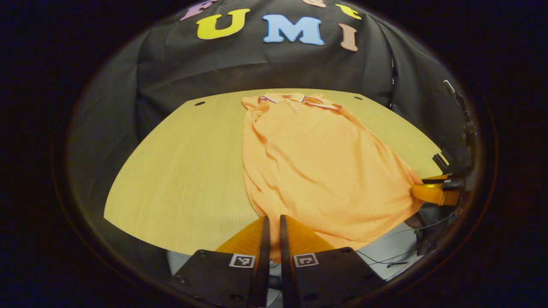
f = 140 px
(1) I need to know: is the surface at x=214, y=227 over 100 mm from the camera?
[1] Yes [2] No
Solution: [1]
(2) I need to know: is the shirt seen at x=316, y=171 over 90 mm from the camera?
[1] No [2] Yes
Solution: [2]
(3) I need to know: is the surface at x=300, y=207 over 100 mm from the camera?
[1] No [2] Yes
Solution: [2]
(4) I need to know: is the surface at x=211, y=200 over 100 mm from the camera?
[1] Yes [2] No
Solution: [1]
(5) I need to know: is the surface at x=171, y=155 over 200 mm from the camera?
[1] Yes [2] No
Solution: [1]
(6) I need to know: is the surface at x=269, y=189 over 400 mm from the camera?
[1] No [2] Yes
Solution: [1]
